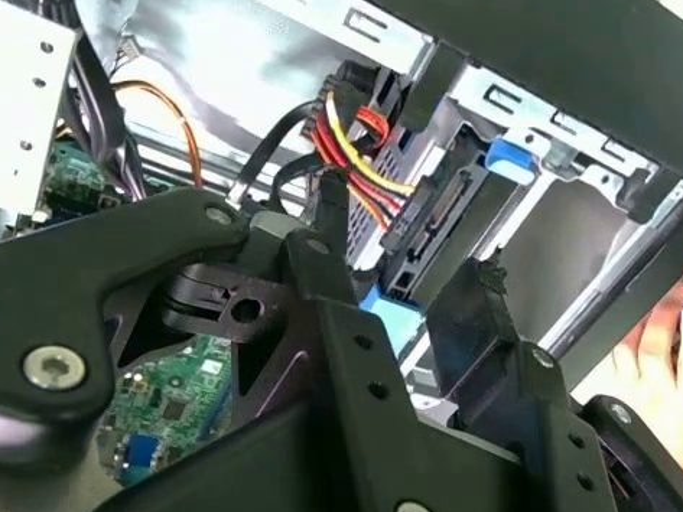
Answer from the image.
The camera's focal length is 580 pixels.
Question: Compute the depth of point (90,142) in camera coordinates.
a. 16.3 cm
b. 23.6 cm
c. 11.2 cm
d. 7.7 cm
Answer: b.

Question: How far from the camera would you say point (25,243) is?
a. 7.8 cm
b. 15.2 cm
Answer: a.

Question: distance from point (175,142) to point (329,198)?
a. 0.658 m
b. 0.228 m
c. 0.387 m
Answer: b.

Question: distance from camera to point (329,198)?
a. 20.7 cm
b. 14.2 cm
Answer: b.

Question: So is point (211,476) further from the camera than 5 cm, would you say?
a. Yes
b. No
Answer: a.

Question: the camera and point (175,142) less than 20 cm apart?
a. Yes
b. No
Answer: b.

